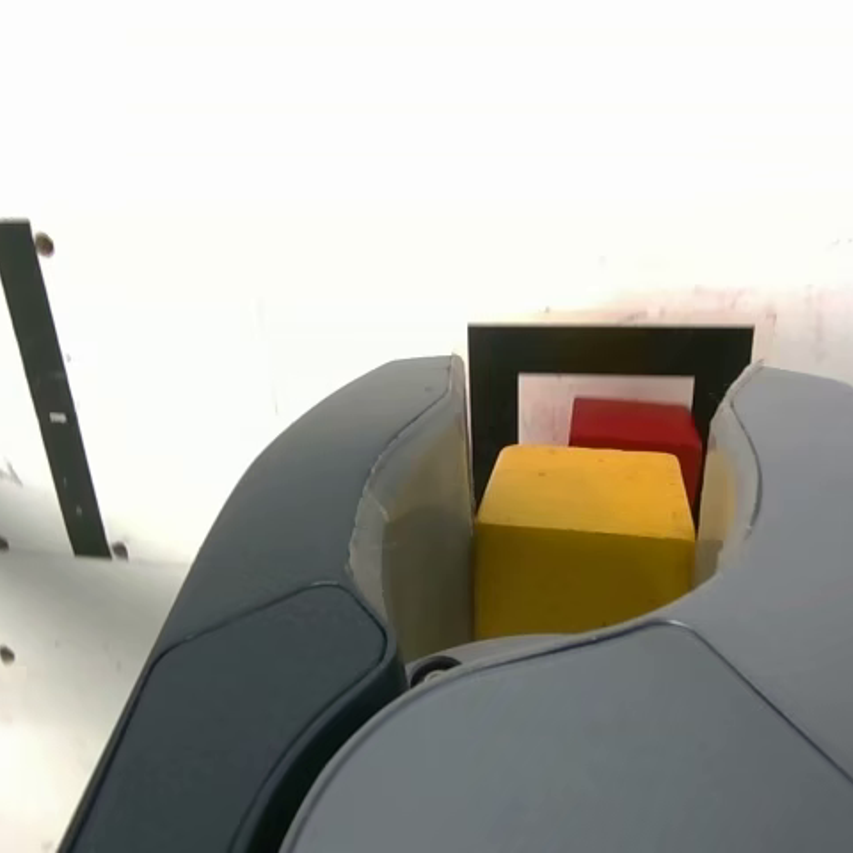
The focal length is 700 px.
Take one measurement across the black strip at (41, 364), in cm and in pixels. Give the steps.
Real span ~ 14.7 cm
Edge pixels: (7, 222), (89, 555)
Span in pixels = sqrt((89 - 7)**2 + (555 - 222)**2) = 343 px
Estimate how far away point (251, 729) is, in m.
0.062
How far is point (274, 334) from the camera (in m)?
0.264
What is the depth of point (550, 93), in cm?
21.9
